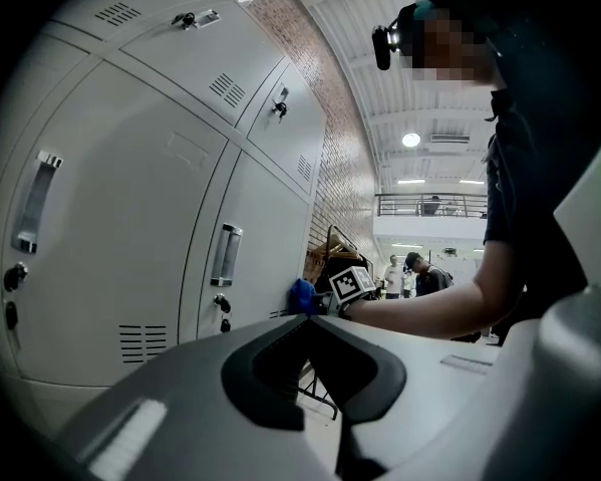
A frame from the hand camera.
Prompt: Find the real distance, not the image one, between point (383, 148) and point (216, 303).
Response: 5.318m

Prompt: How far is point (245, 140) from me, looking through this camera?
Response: 0.261m

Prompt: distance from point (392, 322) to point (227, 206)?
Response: 0.389m

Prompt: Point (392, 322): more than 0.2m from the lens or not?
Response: yes

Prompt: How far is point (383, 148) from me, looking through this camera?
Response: 3.807m

